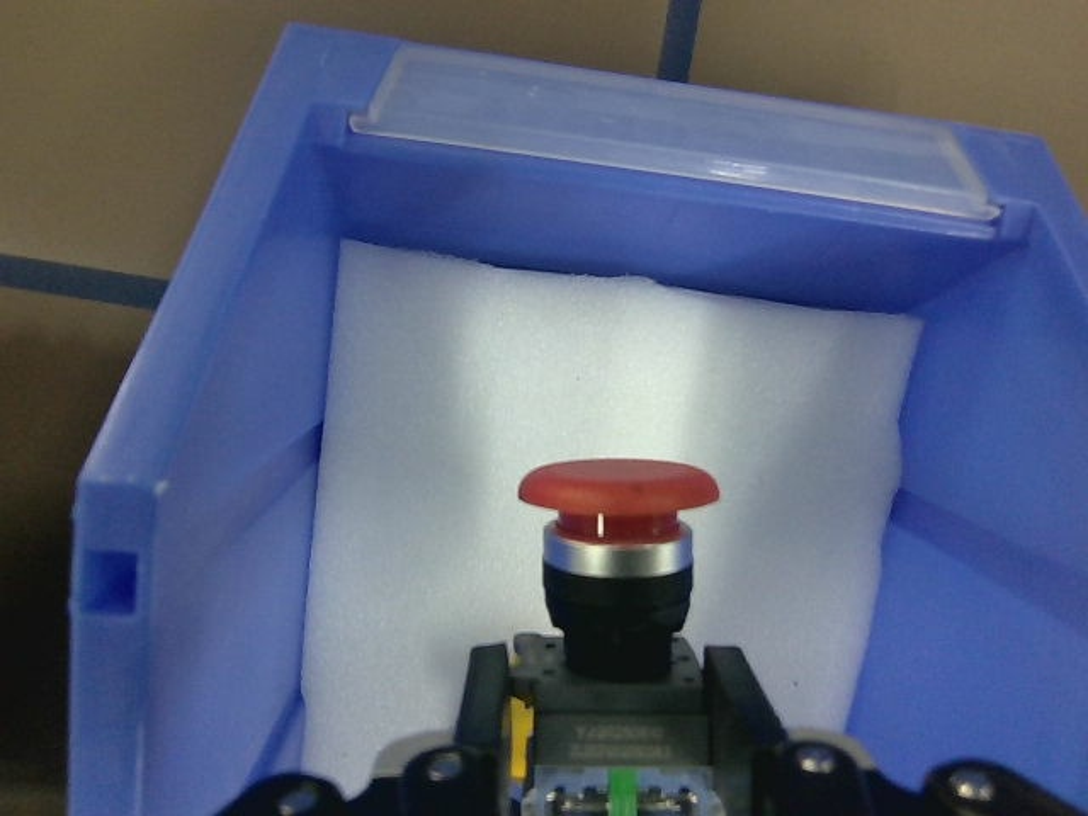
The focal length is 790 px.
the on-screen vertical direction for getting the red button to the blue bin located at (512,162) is up
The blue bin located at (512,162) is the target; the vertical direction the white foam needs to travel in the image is up.
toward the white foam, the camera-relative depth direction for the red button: farther
